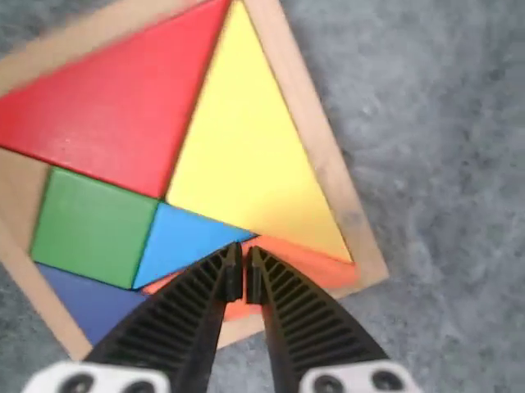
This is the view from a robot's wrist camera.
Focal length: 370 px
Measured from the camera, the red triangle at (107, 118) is 11 cm away.
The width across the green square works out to 3 cm.
